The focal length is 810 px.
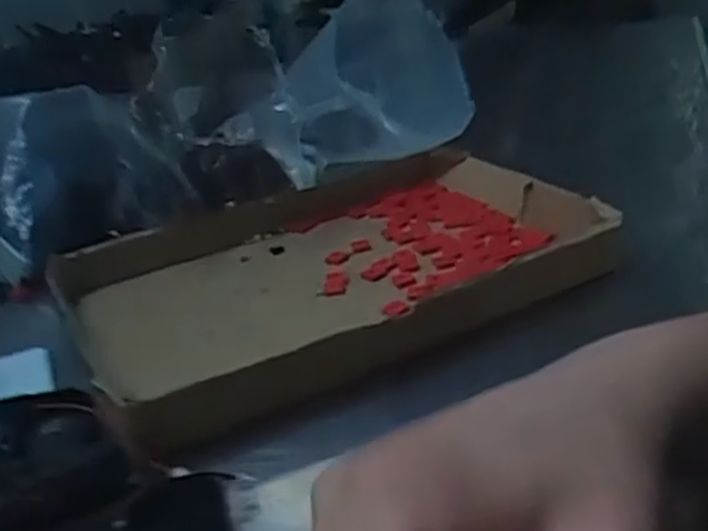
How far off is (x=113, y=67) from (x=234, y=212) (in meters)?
0.479

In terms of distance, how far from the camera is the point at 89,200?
634 millimetres

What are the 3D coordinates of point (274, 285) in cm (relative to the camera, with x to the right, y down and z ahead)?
(-5.3, 1.3, 54.0)

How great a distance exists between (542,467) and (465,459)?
0.061ft

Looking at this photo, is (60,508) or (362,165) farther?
(362,165)

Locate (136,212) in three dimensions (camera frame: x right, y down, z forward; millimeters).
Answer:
(-171, -41, 628)

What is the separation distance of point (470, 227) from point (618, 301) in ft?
0.423

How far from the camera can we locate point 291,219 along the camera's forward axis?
62.2cm

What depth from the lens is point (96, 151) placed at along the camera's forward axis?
0.645 m

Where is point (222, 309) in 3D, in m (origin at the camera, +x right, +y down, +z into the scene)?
(-0.083, 0.028, 0.511)

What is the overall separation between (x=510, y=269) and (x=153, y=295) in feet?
0.748

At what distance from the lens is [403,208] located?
2.045ft

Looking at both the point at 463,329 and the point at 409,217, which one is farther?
the point at 409,217

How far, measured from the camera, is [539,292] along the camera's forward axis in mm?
470

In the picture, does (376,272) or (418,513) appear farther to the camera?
(376,272)

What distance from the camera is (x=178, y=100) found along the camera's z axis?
0.668 meters

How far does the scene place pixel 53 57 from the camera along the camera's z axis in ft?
3.294

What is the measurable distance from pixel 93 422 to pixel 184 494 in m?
0.077

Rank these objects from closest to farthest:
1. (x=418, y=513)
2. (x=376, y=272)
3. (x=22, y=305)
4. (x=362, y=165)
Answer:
(x=418, y=513), (x=376, y=272), (x=22, y=305), (x=362, y=165)

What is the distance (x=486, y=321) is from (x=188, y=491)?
0.642ft

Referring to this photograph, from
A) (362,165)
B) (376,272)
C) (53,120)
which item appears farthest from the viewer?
(362,165)

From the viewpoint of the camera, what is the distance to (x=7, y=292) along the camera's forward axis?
595 mm

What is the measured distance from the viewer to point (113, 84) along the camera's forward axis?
1.008m
